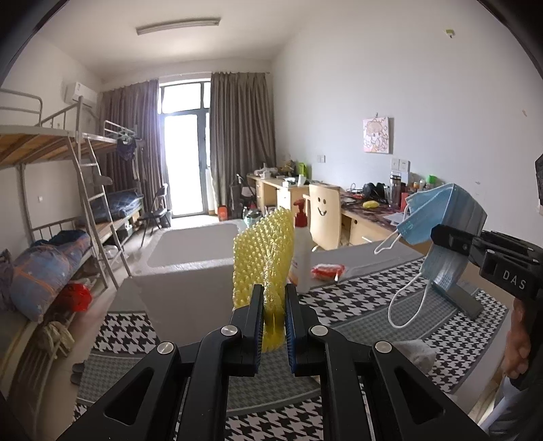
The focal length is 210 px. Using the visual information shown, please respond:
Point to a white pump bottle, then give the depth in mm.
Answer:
(301, 251), 409 mm

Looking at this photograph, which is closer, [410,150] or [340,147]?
[410,150]

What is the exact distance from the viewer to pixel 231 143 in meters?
3.407

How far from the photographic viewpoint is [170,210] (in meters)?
3.462

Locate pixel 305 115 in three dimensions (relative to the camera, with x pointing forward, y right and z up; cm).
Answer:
(239.3, 42.9, 159.0)

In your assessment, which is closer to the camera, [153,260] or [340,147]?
[153,260]

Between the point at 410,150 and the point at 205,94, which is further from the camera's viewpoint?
the point at 205,94

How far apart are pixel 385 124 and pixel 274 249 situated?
65.17 inches

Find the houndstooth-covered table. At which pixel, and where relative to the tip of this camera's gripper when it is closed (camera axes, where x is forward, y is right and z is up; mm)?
[356, 295], offset (291, 185, -95)

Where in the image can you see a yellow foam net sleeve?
(263, 254)

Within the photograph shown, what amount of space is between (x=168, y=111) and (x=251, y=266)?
13.507 ft

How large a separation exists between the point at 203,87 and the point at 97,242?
10.830ft

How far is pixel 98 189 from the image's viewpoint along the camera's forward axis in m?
1.461

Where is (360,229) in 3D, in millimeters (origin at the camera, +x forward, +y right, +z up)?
(1037, 463, 38)

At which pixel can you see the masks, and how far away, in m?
[437, 217], 0.146 m

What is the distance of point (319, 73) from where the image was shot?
187.0 cm

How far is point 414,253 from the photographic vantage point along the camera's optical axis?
23.21 inches

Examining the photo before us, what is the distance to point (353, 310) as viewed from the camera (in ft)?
1.242

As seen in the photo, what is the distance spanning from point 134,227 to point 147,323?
3.138m

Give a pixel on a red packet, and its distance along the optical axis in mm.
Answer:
(327, 271), 483 mm

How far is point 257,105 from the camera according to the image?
129.81 inches

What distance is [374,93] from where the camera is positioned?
1271mm
